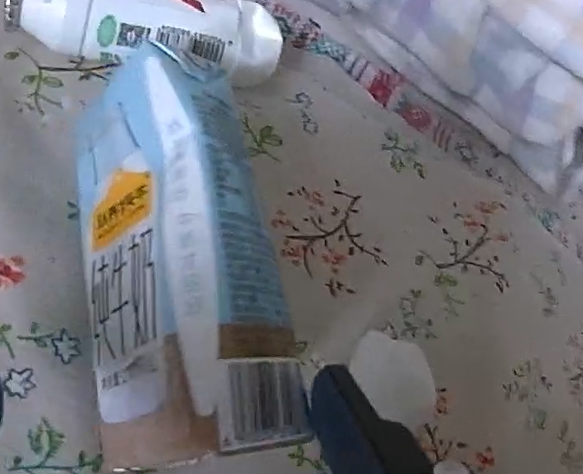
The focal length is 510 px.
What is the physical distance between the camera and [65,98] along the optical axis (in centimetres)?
17.8

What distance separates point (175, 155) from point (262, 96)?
11.3 cm

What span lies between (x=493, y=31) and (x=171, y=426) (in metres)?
0.237

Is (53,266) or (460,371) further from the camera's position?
(460,371)

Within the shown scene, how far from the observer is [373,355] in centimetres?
18.0

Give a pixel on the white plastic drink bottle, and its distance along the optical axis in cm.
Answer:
(143, 24), 17.9 cm

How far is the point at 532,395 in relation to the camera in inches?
9.21

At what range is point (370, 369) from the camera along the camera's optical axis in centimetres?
17.5

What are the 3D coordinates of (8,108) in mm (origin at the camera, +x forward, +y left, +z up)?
(163, 102, 49)

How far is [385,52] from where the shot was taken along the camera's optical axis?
26.4 centimetres

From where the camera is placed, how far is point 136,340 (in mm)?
120

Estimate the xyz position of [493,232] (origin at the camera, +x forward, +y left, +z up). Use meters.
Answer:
(0.269, -0.114, 0.003)

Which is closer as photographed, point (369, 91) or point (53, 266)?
point (53, 266)

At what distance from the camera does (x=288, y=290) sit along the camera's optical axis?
18.9cm

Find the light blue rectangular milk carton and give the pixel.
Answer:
[176, 253]

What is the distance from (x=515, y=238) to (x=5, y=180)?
0.850 feet

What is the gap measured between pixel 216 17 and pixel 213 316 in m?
0.134

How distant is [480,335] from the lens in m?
0.231

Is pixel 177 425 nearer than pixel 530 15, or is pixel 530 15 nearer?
pixel 177 425
